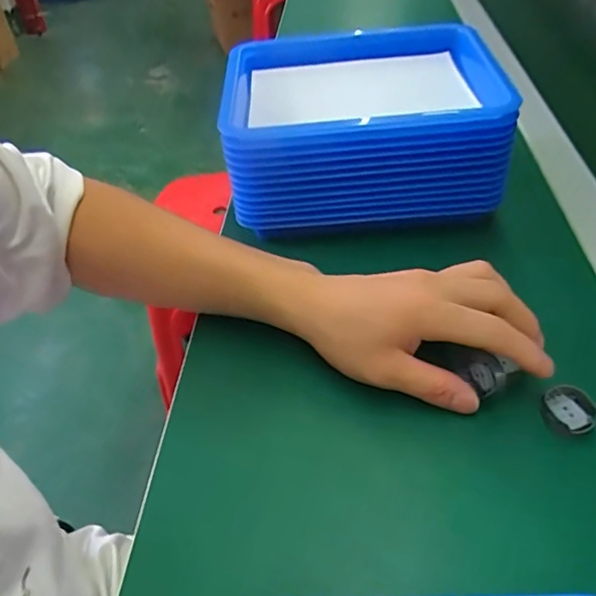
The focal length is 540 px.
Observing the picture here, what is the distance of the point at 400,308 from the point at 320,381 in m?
0.071

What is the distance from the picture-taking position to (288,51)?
49.4cm

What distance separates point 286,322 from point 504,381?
0.135 meters

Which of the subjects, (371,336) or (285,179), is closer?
(371,336)

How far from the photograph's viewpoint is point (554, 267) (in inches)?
15.02

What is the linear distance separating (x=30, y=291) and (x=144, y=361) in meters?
1.090

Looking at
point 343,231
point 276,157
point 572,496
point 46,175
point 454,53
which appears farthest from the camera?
point 454,53

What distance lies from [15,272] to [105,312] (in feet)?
3.855

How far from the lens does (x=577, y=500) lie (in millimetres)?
294

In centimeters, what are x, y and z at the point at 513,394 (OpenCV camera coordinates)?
(12.5, 5.6, 31.5)

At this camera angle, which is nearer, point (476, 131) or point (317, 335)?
point (317, 335)

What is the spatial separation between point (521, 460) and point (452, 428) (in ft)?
0.135

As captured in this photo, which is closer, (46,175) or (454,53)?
(46,175)

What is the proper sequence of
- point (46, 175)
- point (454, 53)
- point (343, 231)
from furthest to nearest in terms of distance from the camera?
point (454, 53) → point (343, 231) → point (46, 175)

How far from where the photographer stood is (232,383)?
36.8cm

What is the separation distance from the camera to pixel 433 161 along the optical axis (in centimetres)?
40.4

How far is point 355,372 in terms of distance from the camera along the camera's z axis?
1.052 ft

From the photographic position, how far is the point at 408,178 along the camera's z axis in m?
0.413

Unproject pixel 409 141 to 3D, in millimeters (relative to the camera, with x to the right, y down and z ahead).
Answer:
(80, -112, 390)

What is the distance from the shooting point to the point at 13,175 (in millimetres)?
326

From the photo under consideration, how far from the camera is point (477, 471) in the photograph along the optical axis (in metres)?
0.313

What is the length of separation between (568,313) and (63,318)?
53.98 inches

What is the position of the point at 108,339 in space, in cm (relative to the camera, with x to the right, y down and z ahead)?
(-50.3, 11.1, 144.4)
